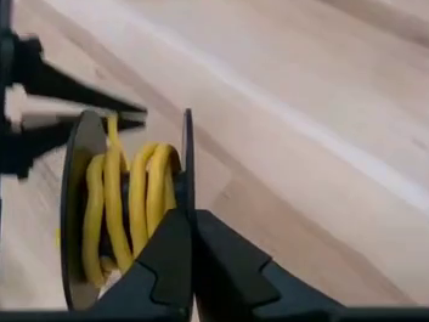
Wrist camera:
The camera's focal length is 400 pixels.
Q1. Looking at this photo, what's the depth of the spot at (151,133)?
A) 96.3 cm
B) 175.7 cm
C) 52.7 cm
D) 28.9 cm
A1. D

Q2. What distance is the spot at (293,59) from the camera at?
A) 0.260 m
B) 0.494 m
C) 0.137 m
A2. A

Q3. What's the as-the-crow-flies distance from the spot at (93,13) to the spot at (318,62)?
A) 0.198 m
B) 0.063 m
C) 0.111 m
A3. A

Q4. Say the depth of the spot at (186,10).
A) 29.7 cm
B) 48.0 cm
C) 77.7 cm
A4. A

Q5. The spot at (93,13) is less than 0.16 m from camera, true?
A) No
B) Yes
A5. A

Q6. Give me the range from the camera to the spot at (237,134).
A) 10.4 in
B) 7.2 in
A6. A

